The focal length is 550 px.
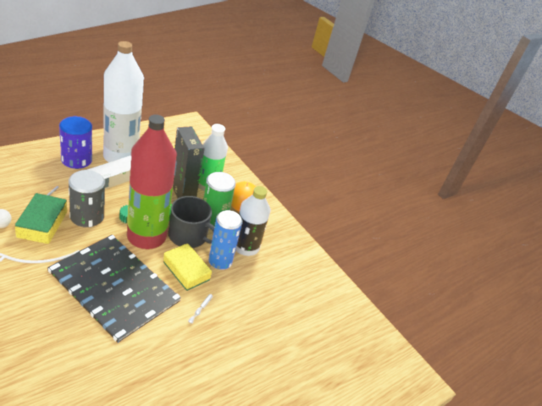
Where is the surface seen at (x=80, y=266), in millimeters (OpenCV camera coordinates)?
(-387, 129, 1112)

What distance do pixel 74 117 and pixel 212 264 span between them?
0.501 meters

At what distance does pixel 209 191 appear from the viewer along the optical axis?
122.3 centimetres

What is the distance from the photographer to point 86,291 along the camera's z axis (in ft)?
3.507

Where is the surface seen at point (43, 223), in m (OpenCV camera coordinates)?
(-0.474, 0.043, 1.137)

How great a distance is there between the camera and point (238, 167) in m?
1.486

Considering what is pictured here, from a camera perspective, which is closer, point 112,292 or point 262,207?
point 112,292

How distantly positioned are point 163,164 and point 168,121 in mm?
558

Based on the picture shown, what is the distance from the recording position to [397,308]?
238.0 cm

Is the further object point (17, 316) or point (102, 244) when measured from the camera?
point (102, 244)

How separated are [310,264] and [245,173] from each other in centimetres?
34.1

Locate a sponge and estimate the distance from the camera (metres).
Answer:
(41, 218), 1.146 metres

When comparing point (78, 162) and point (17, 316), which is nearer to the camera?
point (17, 316)

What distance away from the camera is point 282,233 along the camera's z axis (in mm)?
1326

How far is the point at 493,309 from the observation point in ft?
8.198

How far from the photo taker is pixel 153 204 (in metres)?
1.112

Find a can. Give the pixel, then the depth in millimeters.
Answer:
(218, 194), 1216 millimeters

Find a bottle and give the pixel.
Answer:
[151,186]

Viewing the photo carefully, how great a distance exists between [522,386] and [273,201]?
1.483 metres

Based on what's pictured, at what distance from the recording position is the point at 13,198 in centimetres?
122.7
